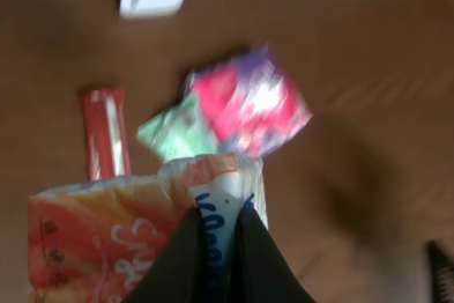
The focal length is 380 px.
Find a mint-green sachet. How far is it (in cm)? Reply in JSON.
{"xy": [175, 134], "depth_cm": 43.1}
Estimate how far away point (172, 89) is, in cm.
49.2
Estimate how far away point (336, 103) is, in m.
0.60
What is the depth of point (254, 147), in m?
0.45
